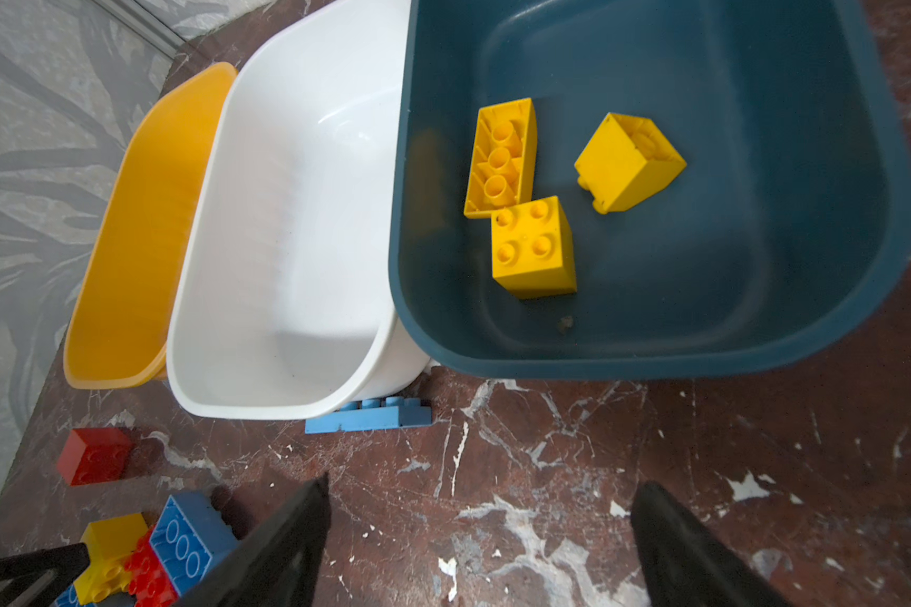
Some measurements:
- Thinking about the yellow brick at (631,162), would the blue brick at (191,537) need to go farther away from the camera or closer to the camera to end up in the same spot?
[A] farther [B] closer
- [B] closer
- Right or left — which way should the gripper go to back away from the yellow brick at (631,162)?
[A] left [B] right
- [A] left
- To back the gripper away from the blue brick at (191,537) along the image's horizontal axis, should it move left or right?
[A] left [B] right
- [B] right
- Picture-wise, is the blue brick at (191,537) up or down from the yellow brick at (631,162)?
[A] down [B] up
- [A] down
